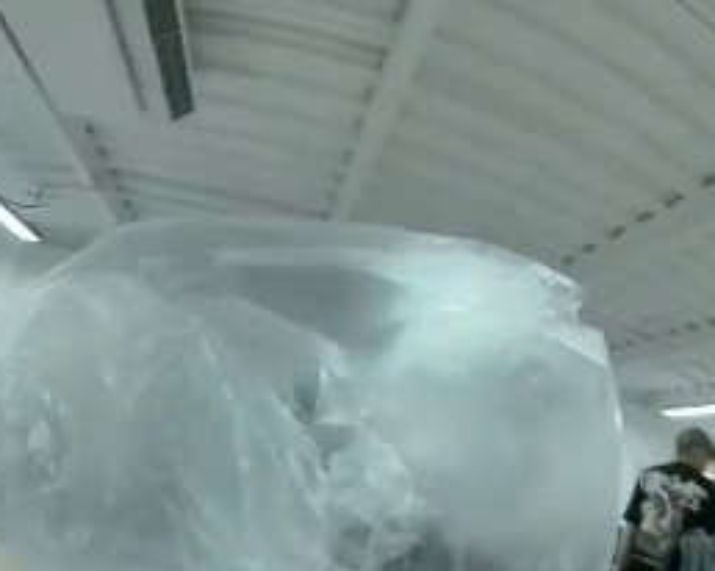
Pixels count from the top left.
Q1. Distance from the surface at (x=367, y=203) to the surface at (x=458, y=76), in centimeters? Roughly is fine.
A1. 117

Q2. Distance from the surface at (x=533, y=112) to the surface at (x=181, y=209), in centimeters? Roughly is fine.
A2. 262

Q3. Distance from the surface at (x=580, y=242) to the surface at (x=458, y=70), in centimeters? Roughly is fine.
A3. 145

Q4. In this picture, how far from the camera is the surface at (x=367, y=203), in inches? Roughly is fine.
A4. 116

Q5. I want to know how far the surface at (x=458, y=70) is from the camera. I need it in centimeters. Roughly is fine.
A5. 190

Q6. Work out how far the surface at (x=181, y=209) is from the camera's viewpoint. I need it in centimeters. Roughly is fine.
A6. 338

